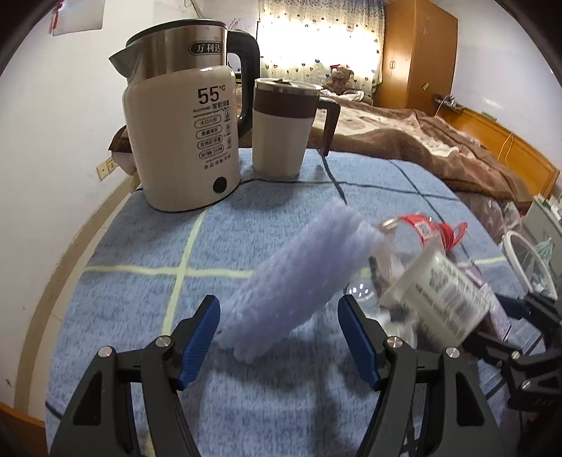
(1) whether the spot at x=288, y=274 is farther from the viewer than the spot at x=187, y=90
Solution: no
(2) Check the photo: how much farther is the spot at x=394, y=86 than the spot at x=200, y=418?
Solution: 147.4 cm
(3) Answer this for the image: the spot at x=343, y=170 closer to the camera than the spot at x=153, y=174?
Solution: no
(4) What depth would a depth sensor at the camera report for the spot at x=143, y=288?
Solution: 15.2 cm
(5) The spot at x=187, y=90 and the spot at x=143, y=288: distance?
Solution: 18.1 cm
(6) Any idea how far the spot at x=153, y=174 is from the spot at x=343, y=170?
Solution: 27.4 cm
